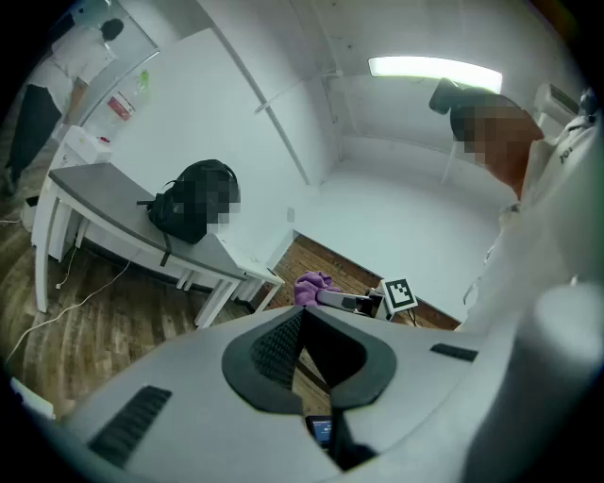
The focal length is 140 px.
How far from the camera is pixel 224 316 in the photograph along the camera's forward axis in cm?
143.0

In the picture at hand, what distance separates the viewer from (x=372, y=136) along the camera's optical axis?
1.746 metres

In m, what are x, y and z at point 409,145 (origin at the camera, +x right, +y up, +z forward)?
(1.436, 1.219, 1.446)

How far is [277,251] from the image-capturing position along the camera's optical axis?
2.103m

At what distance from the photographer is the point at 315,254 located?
6.231 ft

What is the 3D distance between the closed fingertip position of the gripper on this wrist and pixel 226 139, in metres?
1.596

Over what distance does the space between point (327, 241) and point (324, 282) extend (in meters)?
1.492

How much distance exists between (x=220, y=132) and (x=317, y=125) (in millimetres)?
1321

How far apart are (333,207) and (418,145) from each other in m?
1.445

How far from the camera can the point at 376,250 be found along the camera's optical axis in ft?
5.033

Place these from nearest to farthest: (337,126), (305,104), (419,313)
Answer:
(419,313), (305,104), (337,126)

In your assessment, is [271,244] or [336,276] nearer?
[336,276]

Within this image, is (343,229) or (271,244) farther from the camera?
(271,244)

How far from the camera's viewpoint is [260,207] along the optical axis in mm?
1871

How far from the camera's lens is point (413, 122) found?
1.180 meters

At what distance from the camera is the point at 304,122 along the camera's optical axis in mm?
1541

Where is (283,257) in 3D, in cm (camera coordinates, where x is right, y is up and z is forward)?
(-26.5, -29.8, 202.7)

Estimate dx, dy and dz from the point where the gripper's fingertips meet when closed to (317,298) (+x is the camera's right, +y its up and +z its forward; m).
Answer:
(0.025, -0.077, 0.172)

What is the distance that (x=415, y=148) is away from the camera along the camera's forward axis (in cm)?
140.5

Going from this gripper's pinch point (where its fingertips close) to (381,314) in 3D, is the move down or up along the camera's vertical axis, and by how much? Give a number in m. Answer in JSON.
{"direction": "down", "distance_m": 0.090}

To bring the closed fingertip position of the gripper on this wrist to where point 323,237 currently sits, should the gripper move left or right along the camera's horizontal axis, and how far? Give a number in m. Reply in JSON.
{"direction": "right", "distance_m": 0.265}

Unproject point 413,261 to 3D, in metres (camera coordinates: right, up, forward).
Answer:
(1.239, -0.282, 1.328)

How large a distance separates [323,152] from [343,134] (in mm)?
539

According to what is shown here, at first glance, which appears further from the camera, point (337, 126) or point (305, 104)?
point (337, 126)

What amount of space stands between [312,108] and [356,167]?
114.5cm

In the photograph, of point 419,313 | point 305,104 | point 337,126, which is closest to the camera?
point 419,313

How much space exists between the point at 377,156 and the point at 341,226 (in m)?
1.383
